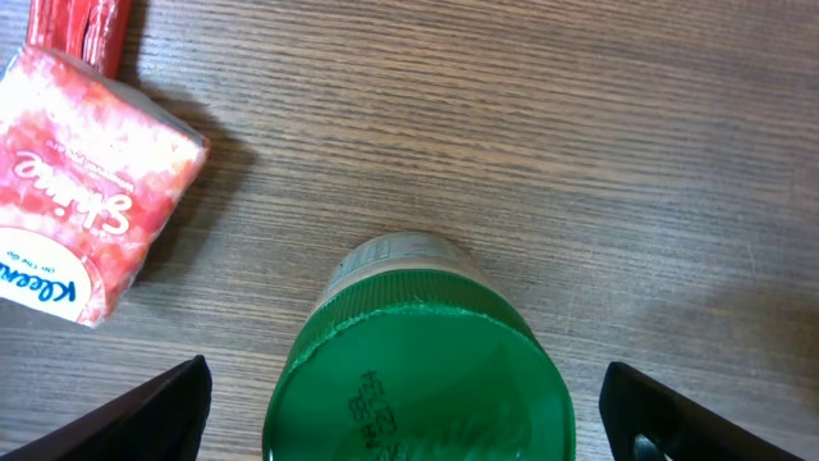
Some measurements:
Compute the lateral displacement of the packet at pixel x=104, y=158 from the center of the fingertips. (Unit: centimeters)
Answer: 9.1 centimeters left, more or less.
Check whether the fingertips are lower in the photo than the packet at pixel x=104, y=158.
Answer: Yes.
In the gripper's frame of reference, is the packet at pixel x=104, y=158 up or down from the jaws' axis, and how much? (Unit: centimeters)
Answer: Shift 3.9 centimeters up.
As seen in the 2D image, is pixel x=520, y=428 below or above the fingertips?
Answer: Pixel x=520, y=428 appears below the fingertips in the 2D image.
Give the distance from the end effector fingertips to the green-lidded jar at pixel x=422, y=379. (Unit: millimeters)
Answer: Roughly 17 millimeters.
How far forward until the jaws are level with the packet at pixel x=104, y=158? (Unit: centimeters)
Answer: Looks like 4.9 centimeters.
